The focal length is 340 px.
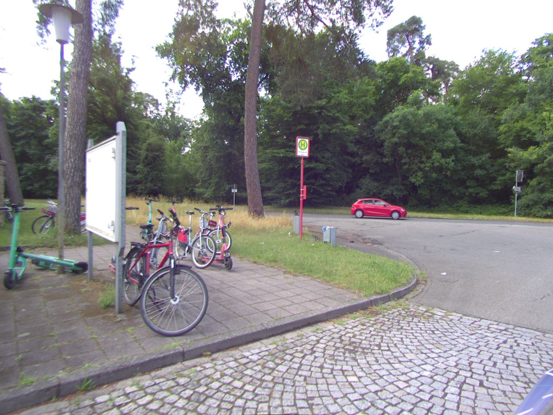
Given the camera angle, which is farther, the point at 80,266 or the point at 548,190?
the point at 548,190

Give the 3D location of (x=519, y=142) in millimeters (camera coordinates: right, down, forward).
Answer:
(24706, -6335, 34465)

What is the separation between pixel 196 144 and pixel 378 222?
22029mm

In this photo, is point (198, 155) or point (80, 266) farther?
point (198, 155)

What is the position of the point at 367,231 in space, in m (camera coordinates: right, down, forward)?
(4.67, 1.19, 17.46)

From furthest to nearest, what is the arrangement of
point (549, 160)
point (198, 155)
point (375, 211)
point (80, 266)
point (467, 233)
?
point (198, 155) → point (549, 160) → point (375, 211) → point (467, 233) → point (80, 266)

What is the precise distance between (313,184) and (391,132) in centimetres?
1006

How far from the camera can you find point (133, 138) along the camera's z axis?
43.9 metres

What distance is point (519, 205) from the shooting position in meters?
34.0

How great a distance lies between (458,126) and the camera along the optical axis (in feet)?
127

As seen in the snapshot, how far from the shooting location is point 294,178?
111 ft

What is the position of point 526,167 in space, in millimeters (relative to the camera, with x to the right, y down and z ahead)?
(24905, -3851, 33822)

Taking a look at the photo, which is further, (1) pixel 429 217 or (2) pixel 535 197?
(2) pixel 535 197

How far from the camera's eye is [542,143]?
30246 millimetres

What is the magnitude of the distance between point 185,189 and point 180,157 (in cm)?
650

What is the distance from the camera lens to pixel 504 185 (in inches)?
1358

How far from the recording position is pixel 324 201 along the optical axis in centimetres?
4109

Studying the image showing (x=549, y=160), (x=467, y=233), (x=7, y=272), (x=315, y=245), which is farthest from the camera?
(x=549, y=160)

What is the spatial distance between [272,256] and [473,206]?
3723 cm

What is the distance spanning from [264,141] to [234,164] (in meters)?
4.25

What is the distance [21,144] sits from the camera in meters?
44.9

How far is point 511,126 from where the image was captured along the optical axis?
3309 centimetres

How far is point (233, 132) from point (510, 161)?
29.1 metres
